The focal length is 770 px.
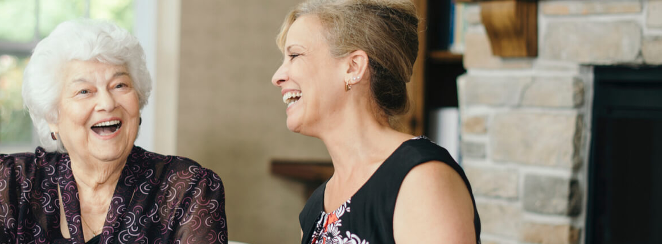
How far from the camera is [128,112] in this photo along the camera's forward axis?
1681mm

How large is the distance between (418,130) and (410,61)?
2.08 metres

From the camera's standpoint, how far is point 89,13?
3.72m

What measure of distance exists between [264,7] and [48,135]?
226 cm

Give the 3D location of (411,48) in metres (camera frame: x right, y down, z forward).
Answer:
(0.16, -0.15, 1.61)

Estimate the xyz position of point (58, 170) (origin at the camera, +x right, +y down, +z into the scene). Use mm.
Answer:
(-608, 109, 1686)

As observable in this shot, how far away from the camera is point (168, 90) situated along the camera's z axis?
12.2ft

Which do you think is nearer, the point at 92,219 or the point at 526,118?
the point at 92,219

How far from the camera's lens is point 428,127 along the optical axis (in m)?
3.74

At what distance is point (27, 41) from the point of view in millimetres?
3575

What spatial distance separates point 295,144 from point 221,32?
70 centimetres

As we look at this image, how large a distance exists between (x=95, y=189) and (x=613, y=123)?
162 centimetres

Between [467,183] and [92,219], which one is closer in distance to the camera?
[467,183]

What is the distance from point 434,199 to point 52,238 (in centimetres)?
82

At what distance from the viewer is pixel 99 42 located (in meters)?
1.66

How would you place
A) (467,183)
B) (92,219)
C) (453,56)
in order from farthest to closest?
(453,56) > (92,219) > (467,183)

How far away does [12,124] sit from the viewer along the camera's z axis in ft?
11.7

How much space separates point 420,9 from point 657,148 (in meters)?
1.51

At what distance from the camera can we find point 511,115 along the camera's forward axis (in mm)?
2611

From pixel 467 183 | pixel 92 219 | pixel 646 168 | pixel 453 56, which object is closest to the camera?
pixel 467 183

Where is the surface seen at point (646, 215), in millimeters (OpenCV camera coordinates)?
(954, 285, 2433)

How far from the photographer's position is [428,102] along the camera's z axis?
3791 mm
